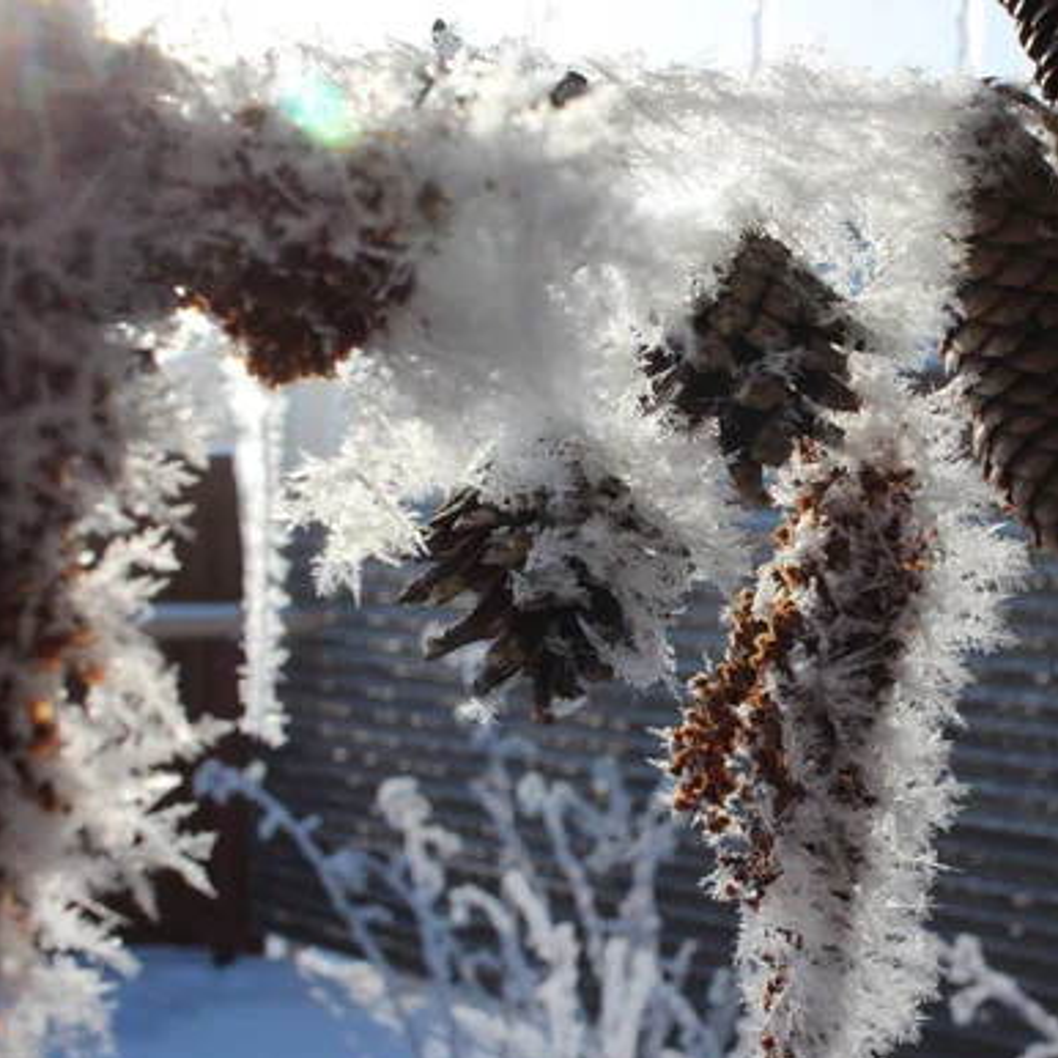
Query: Distance of the small pine cone at (1026,335) relative to the spot at pixel (864,467)? Answer in cm. Leave out the unit.
Result: 5.0
Query: Could you estimate how far the small pine cone at (1026,335) is from the camera? Answer in cm. Leave out the unit.
Result: 44.8
Query: Please report the distance between the lens and the spot at pixel (75,113). Answer in cm. Leave out the unit.
Result: 41.5
Query: How far away does the spot at pixel (864,467) sit from the point where this was shot? Answer in cm. Leave out the unit.
Result: 44.7
Query: Say whether the spot at pixel (872,319) is located less than 20 cm from the camera that shot this. (yes/no)
Result: no
Query: What is the distance between the camera and the spot at pixel (15,681)? Answer in cm. Leave out the unit.
Result: 41.2
Query: need distance the spot at pixel (15,681) to the spot at pixel (75,113)
Answer in cm. Leave out the unit.
Result: 12.6
